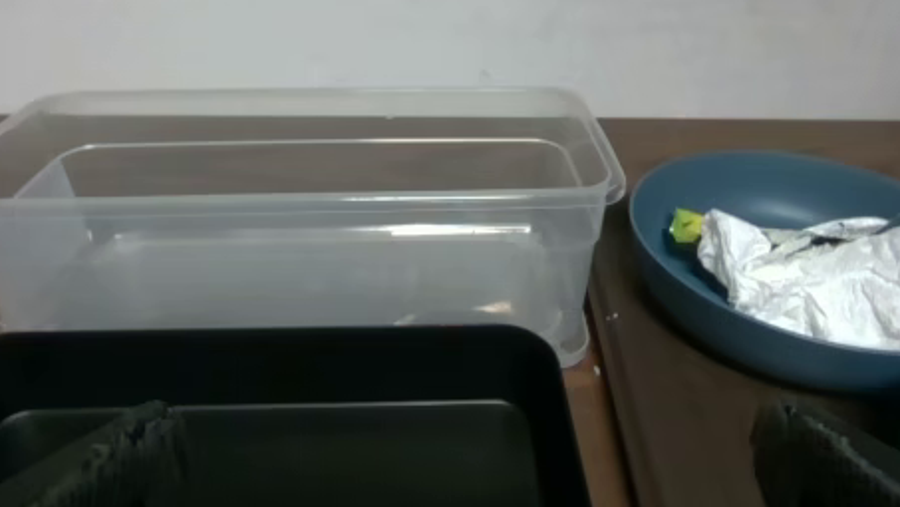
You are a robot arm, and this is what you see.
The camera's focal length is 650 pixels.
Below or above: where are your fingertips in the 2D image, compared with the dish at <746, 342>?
Below.
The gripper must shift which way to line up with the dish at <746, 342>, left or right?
Right.
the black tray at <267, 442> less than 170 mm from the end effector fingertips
No.
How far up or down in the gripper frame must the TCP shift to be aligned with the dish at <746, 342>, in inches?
5.1 in down.
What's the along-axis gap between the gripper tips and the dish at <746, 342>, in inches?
7.3 in.
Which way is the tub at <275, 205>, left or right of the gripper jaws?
Left.
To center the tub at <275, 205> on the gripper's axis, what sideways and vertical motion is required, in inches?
3.3 in left, then 2.0 in down.
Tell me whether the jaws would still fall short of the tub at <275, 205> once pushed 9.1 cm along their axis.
Yes.
